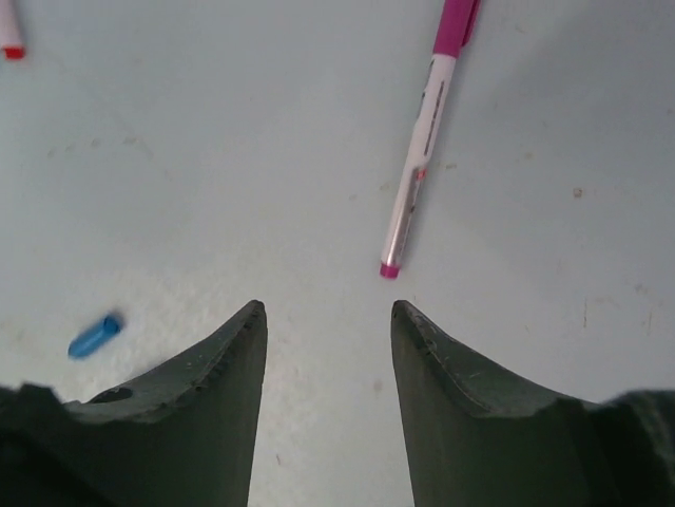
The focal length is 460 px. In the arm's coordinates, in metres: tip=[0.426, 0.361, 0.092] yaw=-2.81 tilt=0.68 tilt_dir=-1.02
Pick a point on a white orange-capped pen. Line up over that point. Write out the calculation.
White orange-capped pen: at (1, 25)
Where the gripper would land: (356, 255)
Gap right in the picture ≈ -0.169 m
Gap up in the picture ≈ 0.110 m
Picture right, in the arm's axes = (cos(yaw), sin(yaw)) = (cos(-2.81), sin(-2.81)) = (-0.946, -0.326)
Picture up, in the arm's axes = (-sin(yaw), cos(yaw)) = (0.326, -0.946)
Move = gap right × picture right + gap up × picture up = -0.169 × (-0.946, -0.326) + 0.110 × (0.326, -0.946) = (0.196, -0.049) m
Goal = tip + move = (0.426, 0.361) + (0.196, -0.049) = (0.622, 0.312) m
Distance to move = √(0.196² + (-0.049)²) = 0.202 m
Lined up before the move (within 0.02 m)? 0.202 ≥ 0.02, so no
